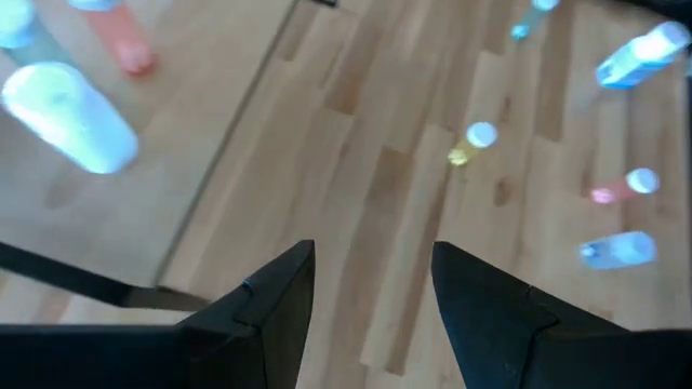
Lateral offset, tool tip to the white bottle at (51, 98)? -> Left: 14.3 centimetres
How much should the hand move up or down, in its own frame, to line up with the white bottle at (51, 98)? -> Up: 4.4 centimetres
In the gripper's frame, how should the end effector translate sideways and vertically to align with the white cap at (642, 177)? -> Right: 30.5 centimetres, down: 5.1 centimetres
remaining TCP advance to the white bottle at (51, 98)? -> 6.3 centimetres
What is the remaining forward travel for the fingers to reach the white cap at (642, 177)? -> 26.1 centimetres
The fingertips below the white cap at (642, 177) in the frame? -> Yes
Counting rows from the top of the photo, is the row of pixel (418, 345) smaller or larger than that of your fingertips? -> Larger
